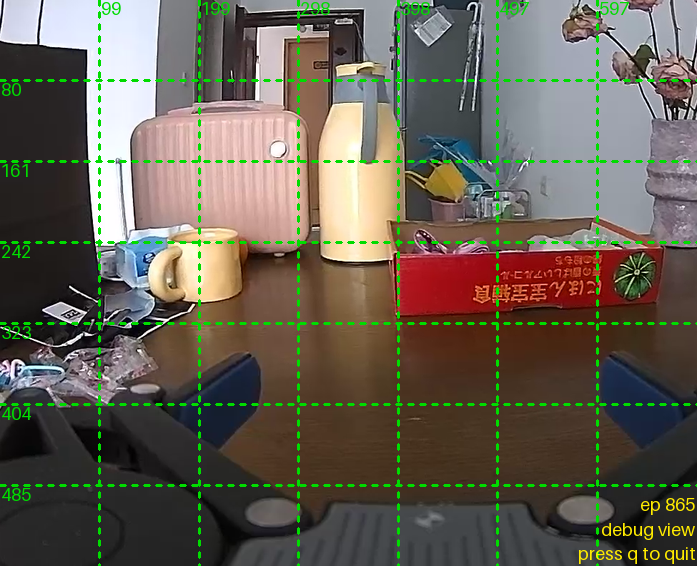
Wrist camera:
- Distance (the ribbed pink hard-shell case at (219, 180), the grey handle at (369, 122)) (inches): 10.1
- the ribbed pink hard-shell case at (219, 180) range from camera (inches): 32.1
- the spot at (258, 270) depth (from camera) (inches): 30.7
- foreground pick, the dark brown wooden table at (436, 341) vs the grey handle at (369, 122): dark brown wooden table
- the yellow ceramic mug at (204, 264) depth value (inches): 24.8
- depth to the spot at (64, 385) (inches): 15.5
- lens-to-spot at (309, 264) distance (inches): 31.8
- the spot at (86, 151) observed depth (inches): 24.2
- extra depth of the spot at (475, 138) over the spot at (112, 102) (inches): 19.6
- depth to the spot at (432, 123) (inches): 127.4
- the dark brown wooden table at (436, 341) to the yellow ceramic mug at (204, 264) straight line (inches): 11.6
